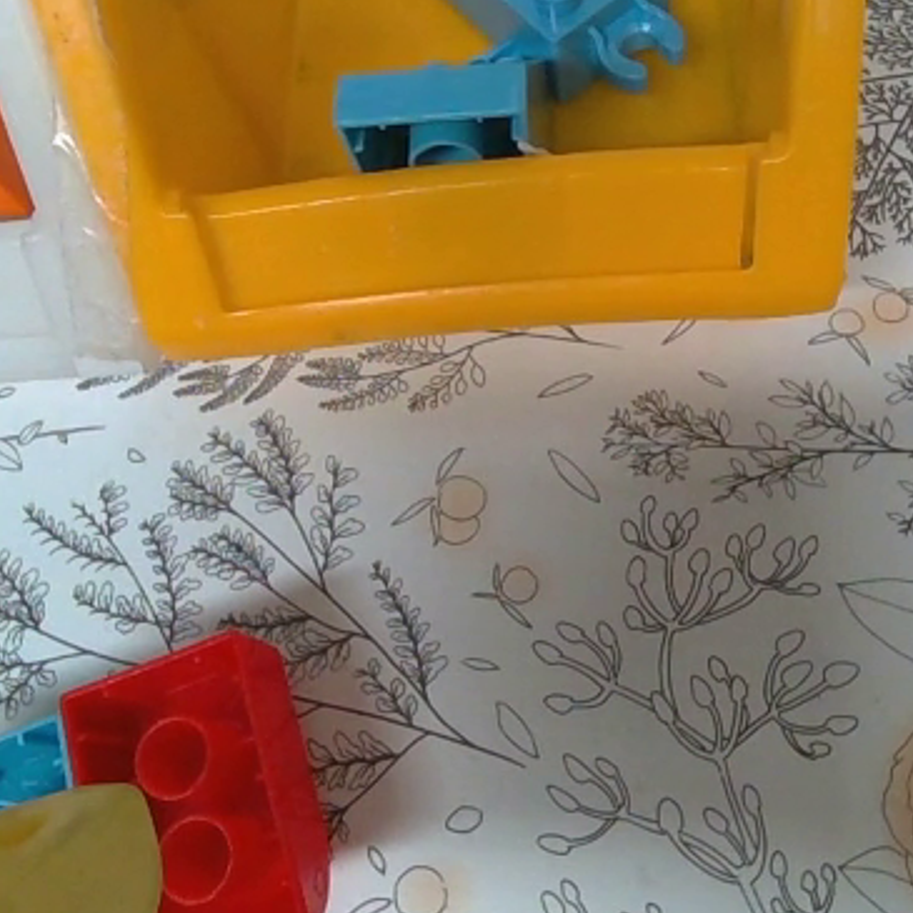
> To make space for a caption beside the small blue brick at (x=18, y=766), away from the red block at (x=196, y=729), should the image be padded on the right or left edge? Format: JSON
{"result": "left"}
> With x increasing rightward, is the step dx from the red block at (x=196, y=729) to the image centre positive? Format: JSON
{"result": "yes"}
